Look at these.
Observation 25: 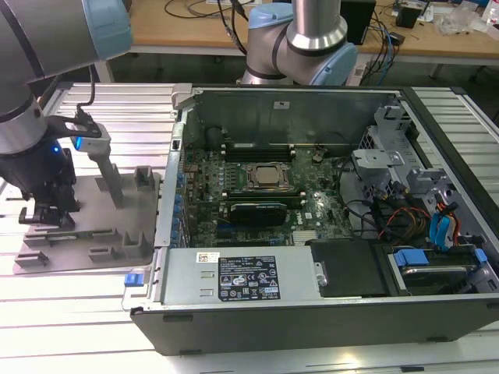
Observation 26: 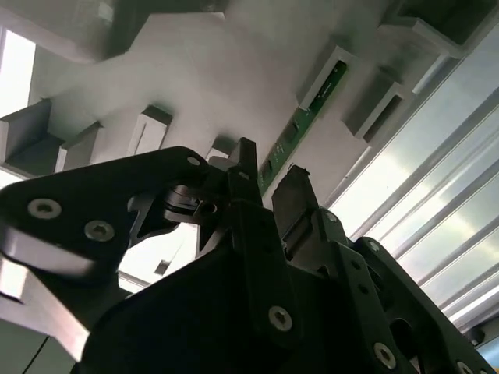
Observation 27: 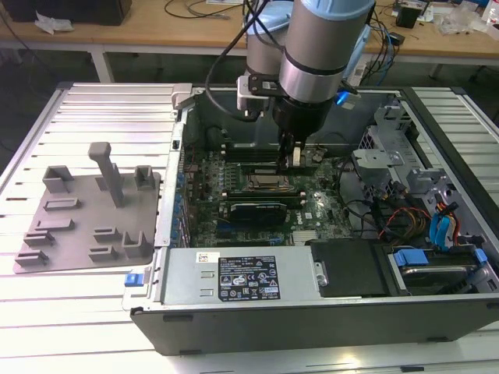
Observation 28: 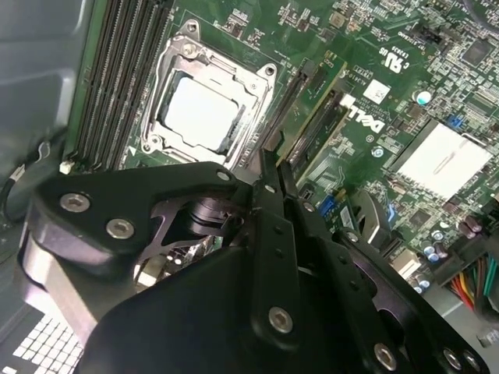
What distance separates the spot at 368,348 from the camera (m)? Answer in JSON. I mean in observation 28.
{"result_m": 0.065}
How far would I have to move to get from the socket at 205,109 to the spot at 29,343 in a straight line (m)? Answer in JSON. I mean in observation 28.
{"result_m": 0.195}
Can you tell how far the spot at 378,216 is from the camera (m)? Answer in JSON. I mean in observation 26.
{"result_m": 0.236}
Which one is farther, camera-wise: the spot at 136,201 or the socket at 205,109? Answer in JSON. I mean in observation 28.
{"result": "socket at 205,109"}
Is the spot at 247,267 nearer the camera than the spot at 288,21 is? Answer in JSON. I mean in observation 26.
{"result": true}
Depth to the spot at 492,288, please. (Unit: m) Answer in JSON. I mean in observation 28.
{"result_m": 0.208}
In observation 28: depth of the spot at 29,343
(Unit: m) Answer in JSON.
{"result_m": 0.203}
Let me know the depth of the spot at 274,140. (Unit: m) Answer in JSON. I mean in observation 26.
{"result_m": 0.199}
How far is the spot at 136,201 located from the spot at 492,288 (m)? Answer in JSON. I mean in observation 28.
{"result_m": 0.242}
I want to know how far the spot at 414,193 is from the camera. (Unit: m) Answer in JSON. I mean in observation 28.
{"result_m": 0.226}
